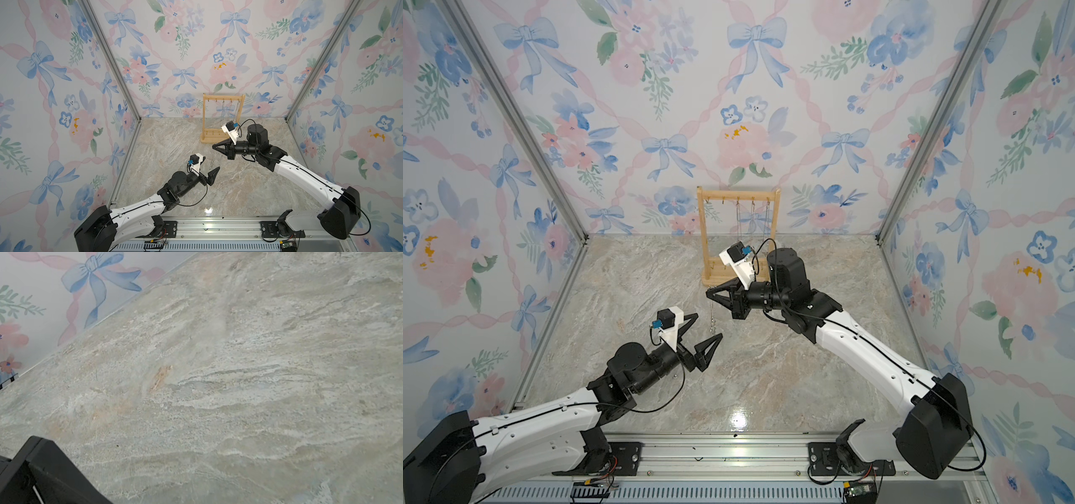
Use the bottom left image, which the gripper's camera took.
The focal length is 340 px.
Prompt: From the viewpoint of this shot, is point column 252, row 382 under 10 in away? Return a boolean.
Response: false

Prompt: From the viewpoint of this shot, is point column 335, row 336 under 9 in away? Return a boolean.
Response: false

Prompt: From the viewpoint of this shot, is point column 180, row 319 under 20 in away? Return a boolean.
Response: false

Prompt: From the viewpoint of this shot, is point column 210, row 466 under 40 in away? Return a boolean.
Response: true

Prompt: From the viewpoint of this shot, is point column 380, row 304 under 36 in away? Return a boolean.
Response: true

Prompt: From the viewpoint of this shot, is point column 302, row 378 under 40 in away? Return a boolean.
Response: true

